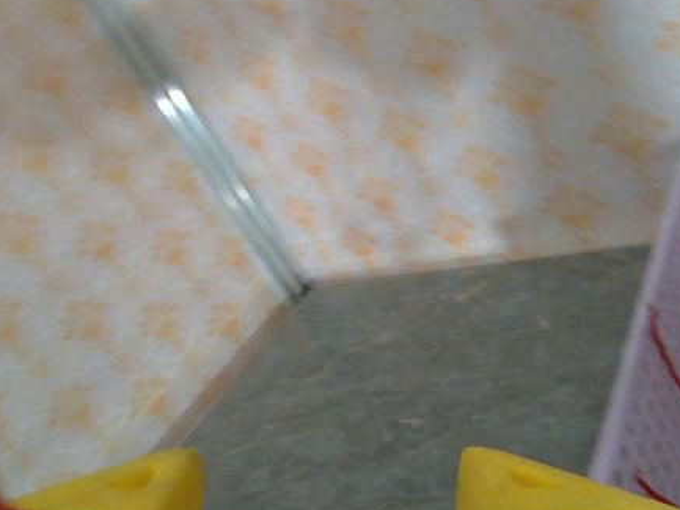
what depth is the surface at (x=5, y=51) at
~66.7 centimeters
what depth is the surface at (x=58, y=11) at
~71.3 centimeters
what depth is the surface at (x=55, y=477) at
~66.2 centimeters
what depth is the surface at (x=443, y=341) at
~57.9 centimeters
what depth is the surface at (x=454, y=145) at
~61.7 centimeters
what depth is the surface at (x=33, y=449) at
~65.0 centimeters
